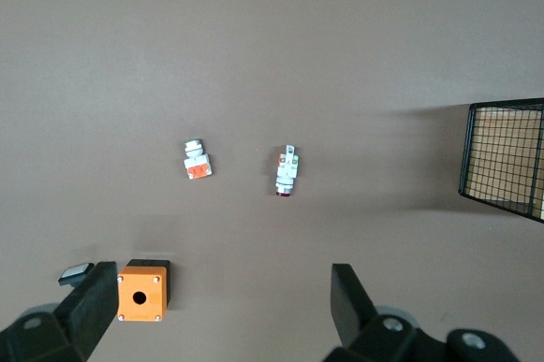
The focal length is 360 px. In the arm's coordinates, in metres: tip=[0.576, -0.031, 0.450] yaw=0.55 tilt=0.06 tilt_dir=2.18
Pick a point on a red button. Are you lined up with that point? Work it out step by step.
Red button: at (287, 170)
Spot straight below the gripper: (242, 174)
Error right in the picture ≈ 0.072 m
Error up in the picture ≈ 0.010 m
Picture right, in the arm's axes = (cos(yaw), sin(yaw)) = (cos(0.55), sin(0.55)) = (0.853, 0.523)
Picture up, in the arm's axes = (-sin(yaw), cos(yaw)) = (-0.523, 0.853)
Move = error right * picture right + error up * picture up = 0.072 * (0.853, 0.523) + 0.010 * (-0.523, 0.853) = (0.056, 0.046) m
New position = tip + move = (0.576, -0.031) + (0.056, 0.046) = (0.632, 0.015) m
Length of the move = sqrt(0.056^2 + 0.046^2) = 0.072 m
Lined up (within 0.02 m)? 0.072 >= 0.02, so no
